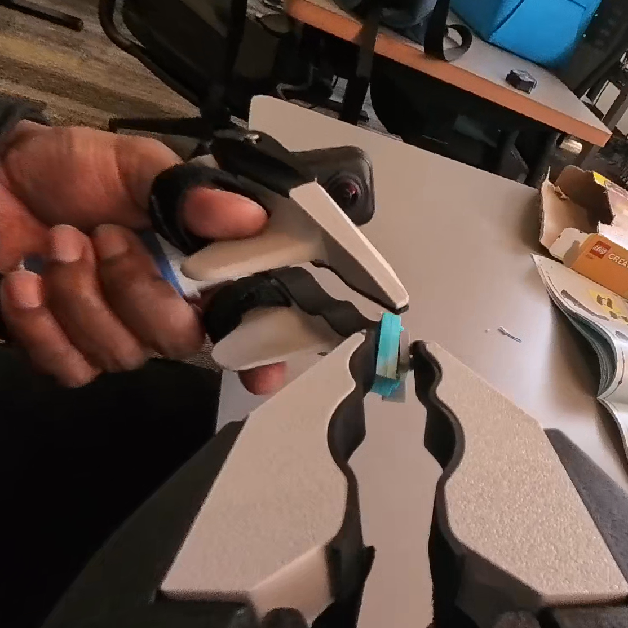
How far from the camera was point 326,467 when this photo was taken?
0.082 m

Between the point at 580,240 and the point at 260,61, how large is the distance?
114.0cm

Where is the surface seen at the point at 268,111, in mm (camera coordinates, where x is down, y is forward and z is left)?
(-197, 505, 37)

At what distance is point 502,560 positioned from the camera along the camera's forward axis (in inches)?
2.35

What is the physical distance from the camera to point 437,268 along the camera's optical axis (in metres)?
0.385

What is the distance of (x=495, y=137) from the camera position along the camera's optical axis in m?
1.282

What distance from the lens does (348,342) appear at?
0.125 metres

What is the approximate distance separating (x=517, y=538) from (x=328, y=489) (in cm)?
3.3

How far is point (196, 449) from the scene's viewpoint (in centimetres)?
36.8

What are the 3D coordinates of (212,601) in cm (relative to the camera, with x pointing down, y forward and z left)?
(4.0, 6.2, 1.4)

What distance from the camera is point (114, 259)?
0.202 m

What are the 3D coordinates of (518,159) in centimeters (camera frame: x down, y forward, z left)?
(-47.7, 140.0, -64.8)

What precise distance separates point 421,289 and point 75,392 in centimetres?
26.3

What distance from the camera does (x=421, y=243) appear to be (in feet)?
1.335

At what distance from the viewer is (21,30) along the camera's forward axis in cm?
225.5

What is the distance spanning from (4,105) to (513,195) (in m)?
0.498
